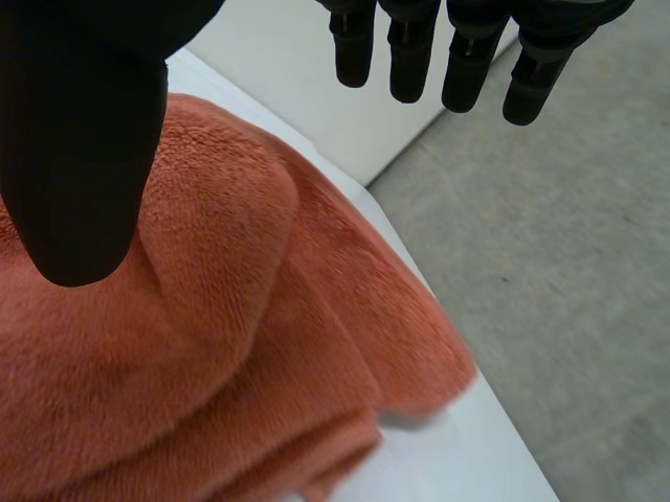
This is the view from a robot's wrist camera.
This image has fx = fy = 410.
which of the spot at pixel x=324, y=134 and the spot at pixel x=638, y=432 does the camera see from farther away
Return JSON. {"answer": "spot at pixel x=324, y=134"}
which of the spot at pixel x=382, y=67 and the spot at pixel x=477, y=431 does the camera see from farther away
Return JSON. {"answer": "spot at pixel x=382, y=67"}
which of the spot at pixel x=491, y=73 and the spot at pixel x=495, y=233 does the camera see from farther away
Return JSON. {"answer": "spot at pixel x=491, y=73"}
does the spot at pixel x=427, y=235 sit further than 300 mm away from the lens
Return JSON. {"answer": true}
Find the distance between the spot at pixel x=638, y=432 and the spot at pixel x=491, y=73. In mm, please. Return JSON. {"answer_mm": 612}
Kindly provide the distance between the spot at pixel x=495, y=233 and the spot at pixel x=427, y=235. In mm, please. Return JSON. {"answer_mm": 123}
